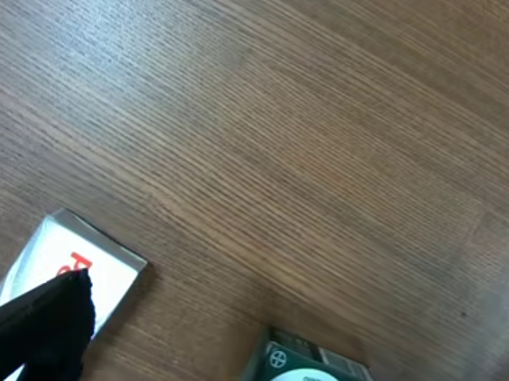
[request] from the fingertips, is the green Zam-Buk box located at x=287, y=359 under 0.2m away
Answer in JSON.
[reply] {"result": true}
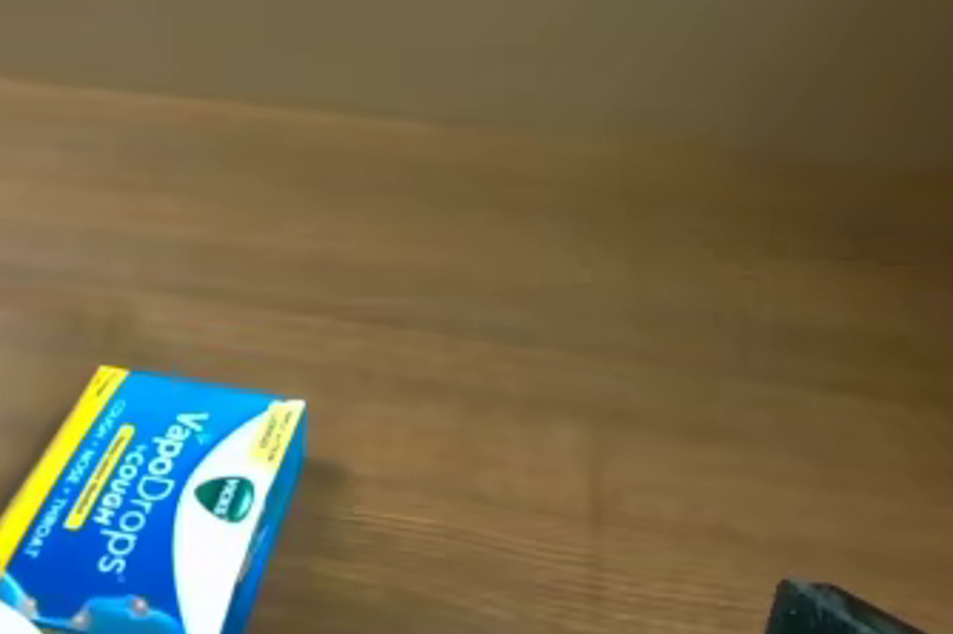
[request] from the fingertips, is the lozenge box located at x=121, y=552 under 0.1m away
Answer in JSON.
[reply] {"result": false}
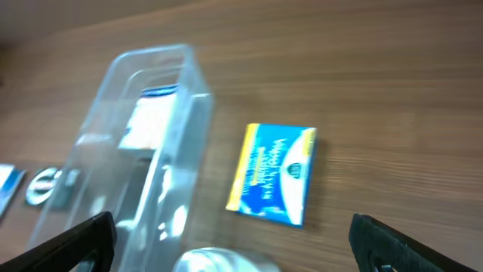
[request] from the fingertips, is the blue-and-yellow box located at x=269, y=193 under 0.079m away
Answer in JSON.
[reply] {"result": false}
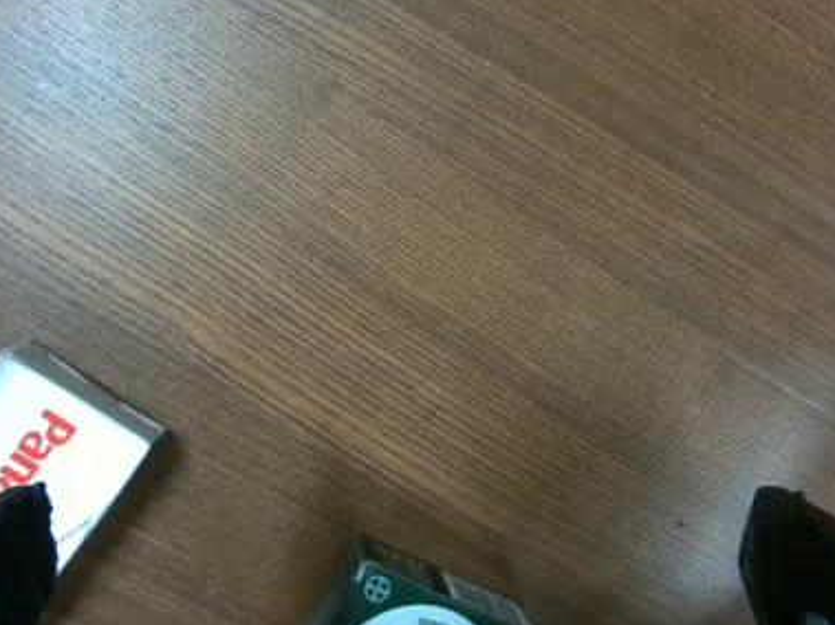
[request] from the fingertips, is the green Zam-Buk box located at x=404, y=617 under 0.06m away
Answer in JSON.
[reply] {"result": false}
